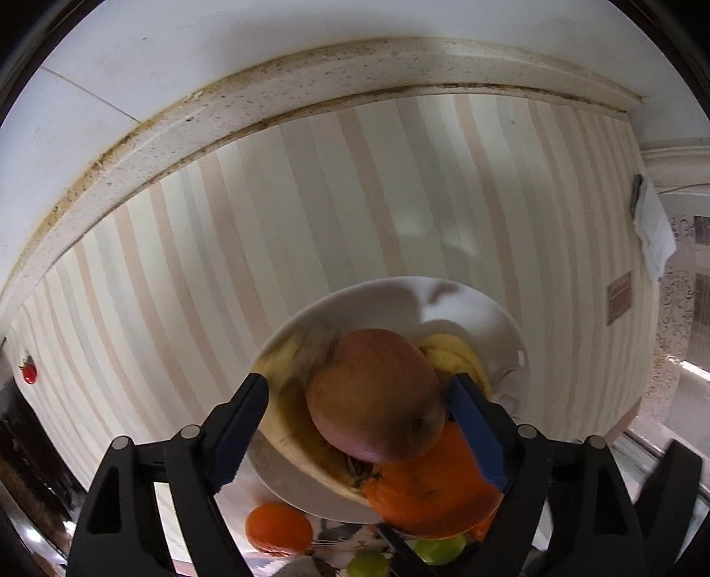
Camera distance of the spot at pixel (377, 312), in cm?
Approximately 15.2 cm.
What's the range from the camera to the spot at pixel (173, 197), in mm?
About 143 mm from the camera.
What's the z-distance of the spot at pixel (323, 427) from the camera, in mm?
Roughly 109 mm from the viewpoint.
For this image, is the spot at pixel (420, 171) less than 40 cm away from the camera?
Yes.
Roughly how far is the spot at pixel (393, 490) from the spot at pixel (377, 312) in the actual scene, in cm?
Estimated: 9.7 cm.
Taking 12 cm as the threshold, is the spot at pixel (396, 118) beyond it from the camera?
Yes.
